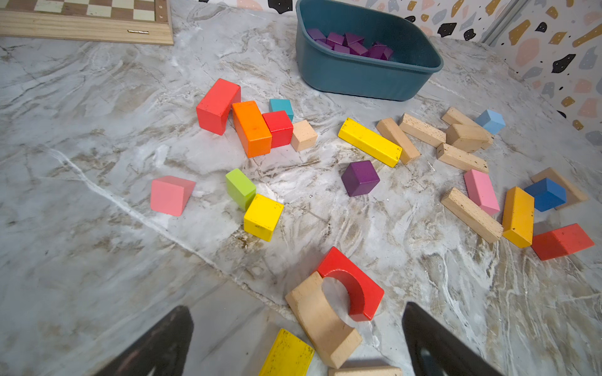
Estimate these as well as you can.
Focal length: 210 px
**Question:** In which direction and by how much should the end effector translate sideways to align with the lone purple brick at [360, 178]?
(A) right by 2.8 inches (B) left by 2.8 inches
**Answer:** A

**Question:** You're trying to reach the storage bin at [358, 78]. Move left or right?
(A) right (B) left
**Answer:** A

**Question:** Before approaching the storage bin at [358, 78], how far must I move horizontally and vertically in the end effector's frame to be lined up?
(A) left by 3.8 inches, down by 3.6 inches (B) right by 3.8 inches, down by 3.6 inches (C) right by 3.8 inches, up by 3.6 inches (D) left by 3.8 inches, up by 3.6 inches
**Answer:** C

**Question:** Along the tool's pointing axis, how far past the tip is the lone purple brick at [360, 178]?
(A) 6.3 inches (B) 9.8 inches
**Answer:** A

